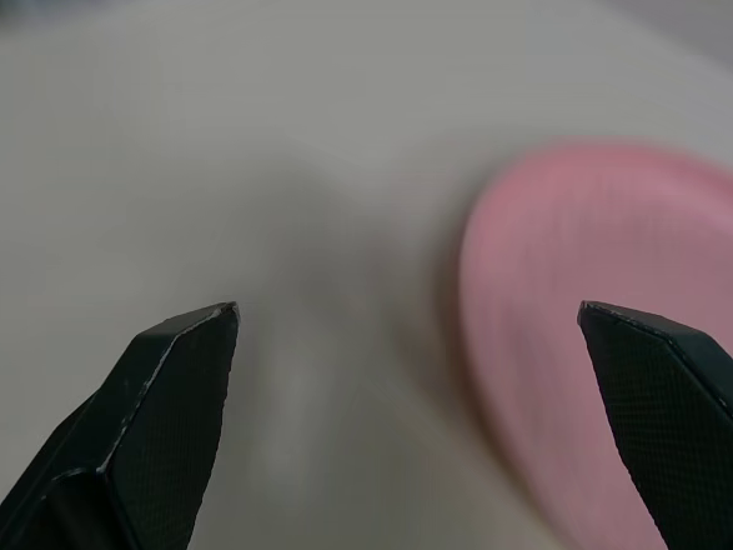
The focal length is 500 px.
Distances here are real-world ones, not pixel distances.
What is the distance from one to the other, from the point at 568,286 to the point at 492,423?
0.228ft

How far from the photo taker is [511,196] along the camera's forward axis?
0.204 meters

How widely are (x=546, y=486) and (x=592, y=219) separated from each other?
126 millimetres

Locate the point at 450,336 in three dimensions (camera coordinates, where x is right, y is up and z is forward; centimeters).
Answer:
(2.7, -2.0, 15.9)

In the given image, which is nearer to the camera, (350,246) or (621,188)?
(350,246)

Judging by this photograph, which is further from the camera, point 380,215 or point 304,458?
point 380,215

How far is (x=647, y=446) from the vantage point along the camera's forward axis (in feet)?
0.259

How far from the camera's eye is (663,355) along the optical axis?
75mm

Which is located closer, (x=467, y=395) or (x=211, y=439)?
(x=211, y=439)

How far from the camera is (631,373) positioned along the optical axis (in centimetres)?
8.4

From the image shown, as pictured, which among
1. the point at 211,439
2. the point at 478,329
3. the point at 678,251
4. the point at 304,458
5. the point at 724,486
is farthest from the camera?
the point at 678,251

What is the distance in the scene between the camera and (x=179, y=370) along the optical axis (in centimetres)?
7.4

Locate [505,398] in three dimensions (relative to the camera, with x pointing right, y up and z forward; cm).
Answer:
(4.1, -3.7, 14.7)

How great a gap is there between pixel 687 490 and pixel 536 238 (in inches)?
5.43

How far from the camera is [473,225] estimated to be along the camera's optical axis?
186mm

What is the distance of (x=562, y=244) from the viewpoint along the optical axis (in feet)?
0.654

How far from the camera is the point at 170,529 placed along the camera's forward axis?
69mm

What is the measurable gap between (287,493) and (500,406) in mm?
65

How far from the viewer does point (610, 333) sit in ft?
0.301

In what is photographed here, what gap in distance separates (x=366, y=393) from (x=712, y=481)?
9.2cm

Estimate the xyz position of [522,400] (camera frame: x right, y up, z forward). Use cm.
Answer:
(4.7, -3.8, 14.8)

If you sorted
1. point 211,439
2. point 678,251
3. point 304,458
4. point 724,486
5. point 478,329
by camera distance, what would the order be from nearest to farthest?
point 724,486 → point 211,439 → point 304,458 → point 478,329 → point 678,251
